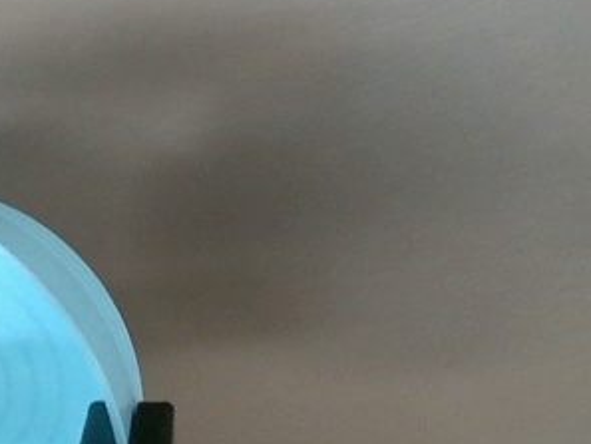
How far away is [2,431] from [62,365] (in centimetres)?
2.7

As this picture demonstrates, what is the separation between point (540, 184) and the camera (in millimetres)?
278

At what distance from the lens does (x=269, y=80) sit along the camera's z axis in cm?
26.4

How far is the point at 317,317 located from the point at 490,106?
9.6 cm

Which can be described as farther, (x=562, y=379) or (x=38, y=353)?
(x=562, y=379)

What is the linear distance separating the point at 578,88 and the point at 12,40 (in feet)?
0.635

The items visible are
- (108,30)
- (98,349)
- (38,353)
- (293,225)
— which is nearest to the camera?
(98,349)

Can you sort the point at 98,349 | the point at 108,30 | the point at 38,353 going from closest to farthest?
the point at 98,349
the point at 38,353
the point at 108,30

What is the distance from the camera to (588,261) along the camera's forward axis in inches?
11.29

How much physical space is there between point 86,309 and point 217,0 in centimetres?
13.6

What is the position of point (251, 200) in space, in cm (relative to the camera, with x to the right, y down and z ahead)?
(-1.6, -0.8, 27.7)

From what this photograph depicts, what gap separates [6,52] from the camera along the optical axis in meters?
0.258

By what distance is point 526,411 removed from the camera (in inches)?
11.88

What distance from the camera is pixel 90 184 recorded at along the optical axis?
0.273 meters

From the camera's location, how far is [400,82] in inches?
10.50

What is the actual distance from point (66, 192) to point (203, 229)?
5.2cm

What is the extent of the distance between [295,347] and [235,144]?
0.261ft

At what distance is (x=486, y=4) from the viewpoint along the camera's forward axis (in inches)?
10.25

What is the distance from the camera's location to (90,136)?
10.52 inches

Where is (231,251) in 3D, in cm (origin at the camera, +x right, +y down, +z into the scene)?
(-2.4, 1.1, 28.3)

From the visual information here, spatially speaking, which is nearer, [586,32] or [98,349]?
[98,349]

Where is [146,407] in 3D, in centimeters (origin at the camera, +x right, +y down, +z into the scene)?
(-3.1, 3.7, 15.7)
